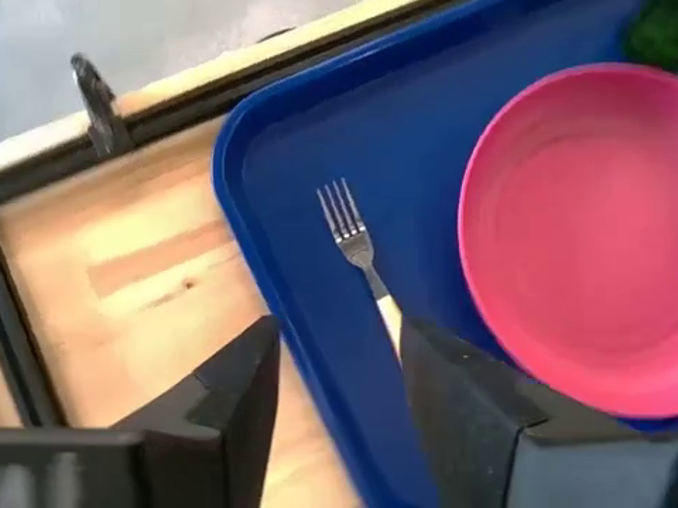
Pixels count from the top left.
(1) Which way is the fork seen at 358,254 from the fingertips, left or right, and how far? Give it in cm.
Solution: 2.9 cm right.
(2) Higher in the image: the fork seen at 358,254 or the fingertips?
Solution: The fork seen at 358,254.
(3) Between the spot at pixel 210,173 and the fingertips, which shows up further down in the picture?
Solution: The fingertips.
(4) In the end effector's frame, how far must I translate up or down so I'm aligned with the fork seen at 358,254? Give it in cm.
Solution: 5.9 cm down.
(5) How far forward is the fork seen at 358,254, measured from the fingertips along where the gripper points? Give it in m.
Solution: 0.225 m.
